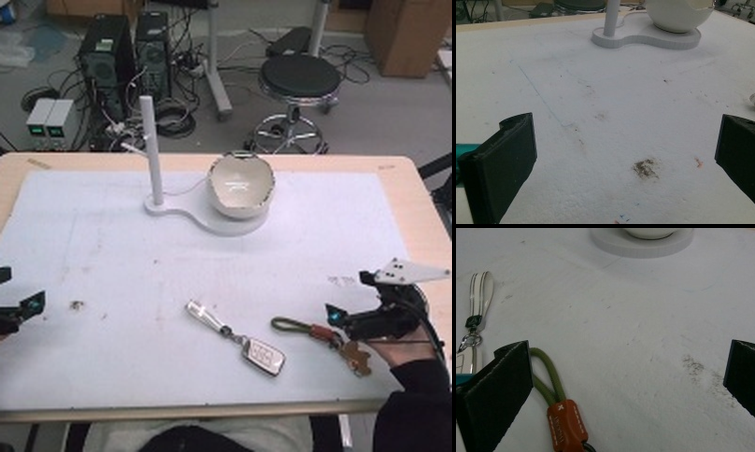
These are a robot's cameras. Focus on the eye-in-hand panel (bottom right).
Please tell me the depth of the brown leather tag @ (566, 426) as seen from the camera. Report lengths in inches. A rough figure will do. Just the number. 6
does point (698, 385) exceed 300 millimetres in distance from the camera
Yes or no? No
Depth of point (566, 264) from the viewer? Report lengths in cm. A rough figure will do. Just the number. 29
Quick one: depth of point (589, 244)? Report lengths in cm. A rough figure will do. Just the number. 32
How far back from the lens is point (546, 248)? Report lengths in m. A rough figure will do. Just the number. 0.32
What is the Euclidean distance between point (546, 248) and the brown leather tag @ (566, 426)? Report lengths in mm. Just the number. 282
